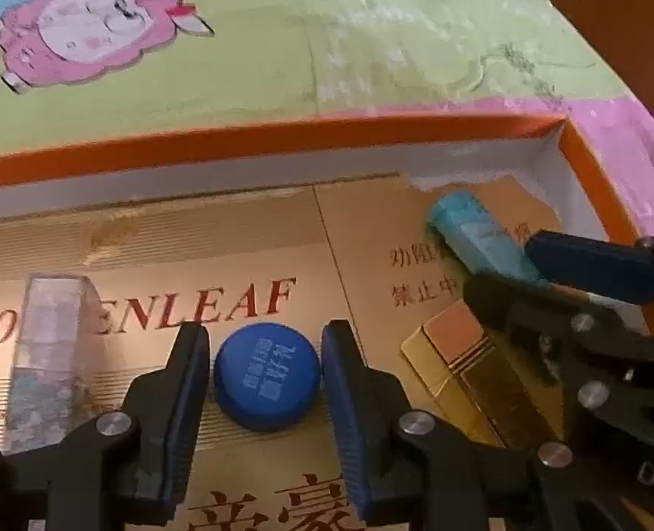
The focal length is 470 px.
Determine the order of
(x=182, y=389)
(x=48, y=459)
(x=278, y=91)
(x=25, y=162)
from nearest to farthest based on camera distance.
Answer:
(x=48, y=459) < (x=182, y=389) < (x=25, y=162) < (x=278, y=91)

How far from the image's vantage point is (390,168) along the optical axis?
172mm

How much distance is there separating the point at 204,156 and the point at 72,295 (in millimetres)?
61

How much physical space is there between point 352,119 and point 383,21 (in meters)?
0.135

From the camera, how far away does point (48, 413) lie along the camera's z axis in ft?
0.314

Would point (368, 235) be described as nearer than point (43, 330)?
No

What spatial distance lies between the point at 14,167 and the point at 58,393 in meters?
0.074

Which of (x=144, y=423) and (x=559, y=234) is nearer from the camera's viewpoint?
(x=144, y=423)

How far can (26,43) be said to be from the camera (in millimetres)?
188

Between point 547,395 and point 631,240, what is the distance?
69 mm

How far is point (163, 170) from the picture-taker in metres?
0.142

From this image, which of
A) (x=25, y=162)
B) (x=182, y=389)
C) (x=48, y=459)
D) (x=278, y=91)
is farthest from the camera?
(x=278, y=91)

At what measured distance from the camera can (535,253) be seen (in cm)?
15.9

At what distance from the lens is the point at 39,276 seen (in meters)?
0.114

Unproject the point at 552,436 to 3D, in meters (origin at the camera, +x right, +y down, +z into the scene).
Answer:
(0.067, 0.051, 0.119)

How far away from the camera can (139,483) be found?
0.230 feet

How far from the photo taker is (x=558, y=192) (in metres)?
0.184

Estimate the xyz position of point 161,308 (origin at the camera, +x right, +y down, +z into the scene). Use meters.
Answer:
(-0.050, 0.014, 0.137)

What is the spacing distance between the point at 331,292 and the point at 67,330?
0.082 metres

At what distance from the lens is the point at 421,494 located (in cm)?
7.1

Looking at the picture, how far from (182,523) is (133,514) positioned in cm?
4.7

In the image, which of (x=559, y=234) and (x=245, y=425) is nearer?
(x=245, y=425)

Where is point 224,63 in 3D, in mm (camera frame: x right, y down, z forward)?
(-47, -95, 200)
